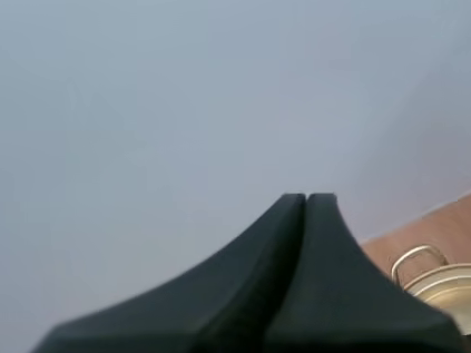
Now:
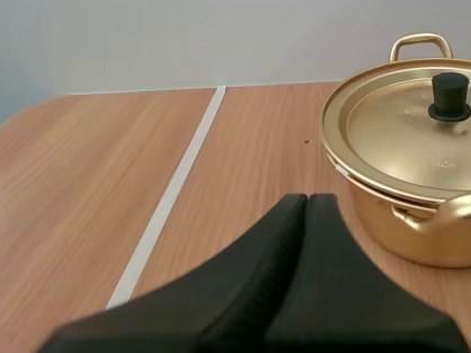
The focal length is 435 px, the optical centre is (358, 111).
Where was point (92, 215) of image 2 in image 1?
out of view
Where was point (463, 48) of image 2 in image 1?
[433, 190]
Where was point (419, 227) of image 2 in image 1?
out of view
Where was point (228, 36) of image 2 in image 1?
hidden
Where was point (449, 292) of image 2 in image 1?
out of view
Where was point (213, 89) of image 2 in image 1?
hidden
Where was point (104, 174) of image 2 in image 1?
out of view
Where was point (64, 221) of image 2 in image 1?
out of view
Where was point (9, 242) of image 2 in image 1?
out of view
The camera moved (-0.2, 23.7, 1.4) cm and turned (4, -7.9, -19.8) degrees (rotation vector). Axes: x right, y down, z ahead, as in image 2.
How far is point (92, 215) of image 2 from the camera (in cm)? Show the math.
Match in image 1: out of view, so can't triangulate
Depth by eye ≈ 32.7 cm
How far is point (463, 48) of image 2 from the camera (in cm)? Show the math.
Match in image 1: (433, 190)
Lens distortion: small
Corrected for the turn = (433, 190) rotated by (-4, 7.9, 19.8) degrees = (459, 257)
Shift in y = 257 - 48 = 209 px
Pixels from centre = 257 - 111 = 146 px
Depth = (focal length * move down - pixels from centre * move ahead) / shift = (435 * 23.7 - 146 * 1.4) / 209 = (10309.5 - 204.4) / 209 = 10105.1 / 209 = 48.3 cm
